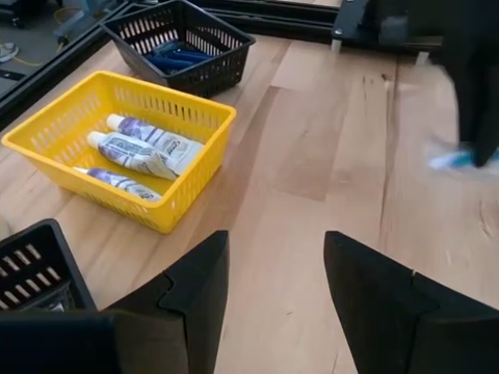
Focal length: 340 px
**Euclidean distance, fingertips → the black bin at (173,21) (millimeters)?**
418 millimeters

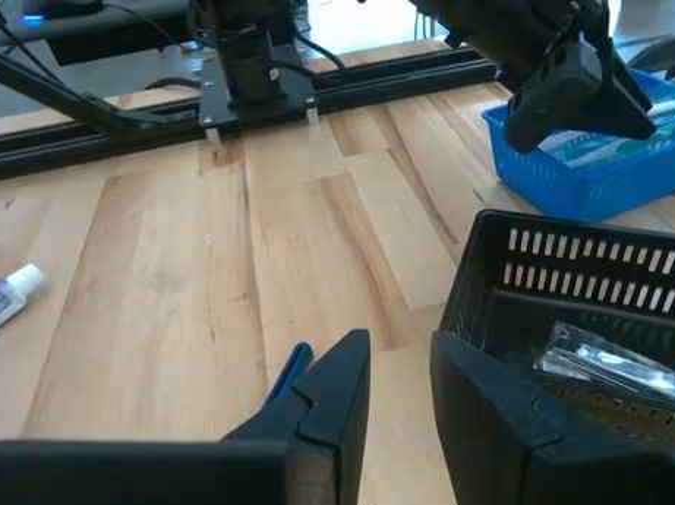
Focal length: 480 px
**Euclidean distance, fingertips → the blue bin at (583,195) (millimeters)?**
258 millimeters

